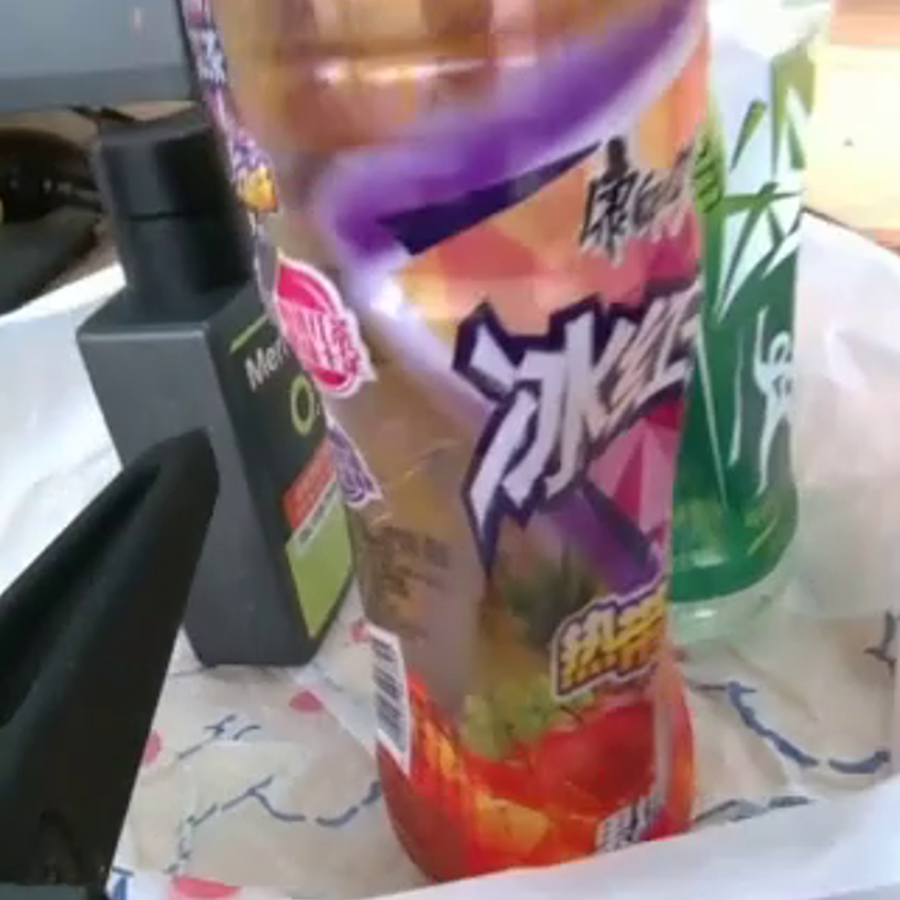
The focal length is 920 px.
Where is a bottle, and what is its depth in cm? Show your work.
Pixel: (194, 368)
Opposite edges: (105, 131), (307, 660)
Apparent size = sqrt((307 - 105)^2 + (660 - 131)^2) = 566 px
True size: about 12.9 cm
Distance = focal length * true size / apparent size = 920 * 12.9 / 566 = 21.0 cm
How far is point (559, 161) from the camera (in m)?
0.095
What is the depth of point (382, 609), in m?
0.144
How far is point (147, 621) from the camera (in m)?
0.095
